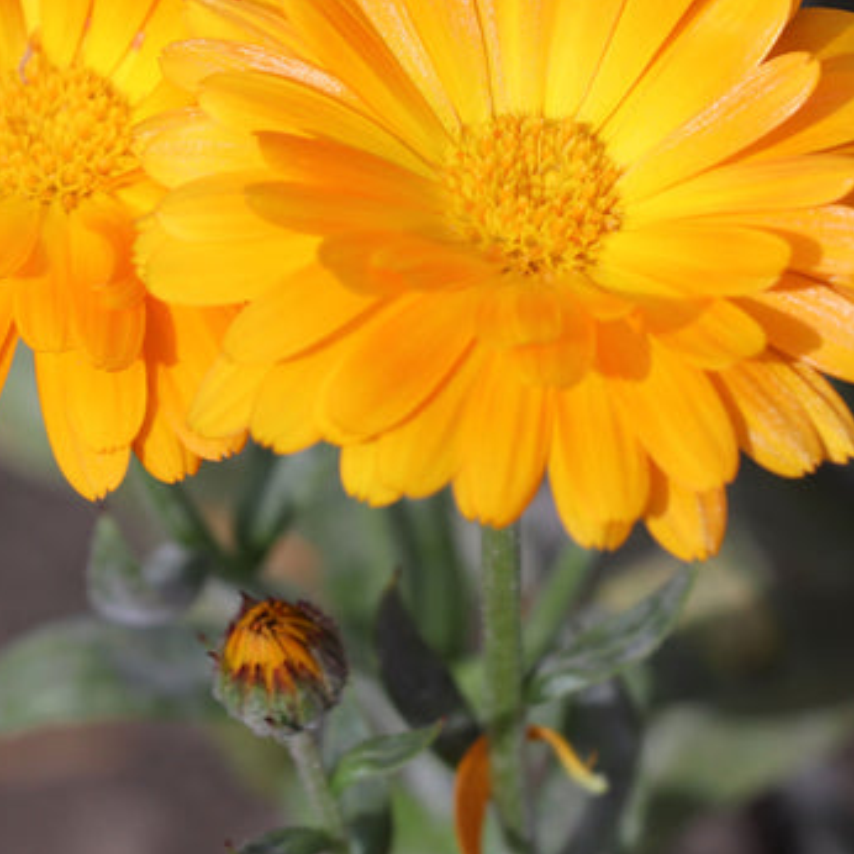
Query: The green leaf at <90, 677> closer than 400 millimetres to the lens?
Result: yes
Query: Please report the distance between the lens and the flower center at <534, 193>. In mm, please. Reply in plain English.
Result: The flower center at <534, 193> is at a depth of 217 millimetres.
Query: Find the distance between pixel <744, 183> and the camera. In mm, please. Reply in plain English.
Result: The scene depth at pixel <744, 183> is 199 millimetres.
